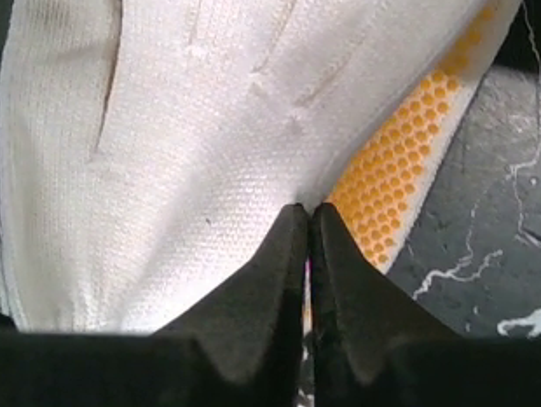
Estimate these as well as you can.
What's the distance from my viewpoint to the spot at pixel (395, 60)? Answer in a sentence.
Along the camera's viewing axis, the spot at pixel (395, 60) is 14.4 cm out.
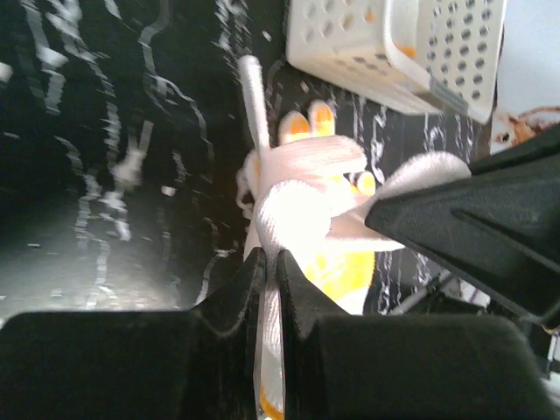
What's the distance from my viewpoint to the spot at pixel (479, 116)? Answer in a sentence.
Along the camera's viewing axis, the spot at pixel (479, 116) is 30.9 cm out.
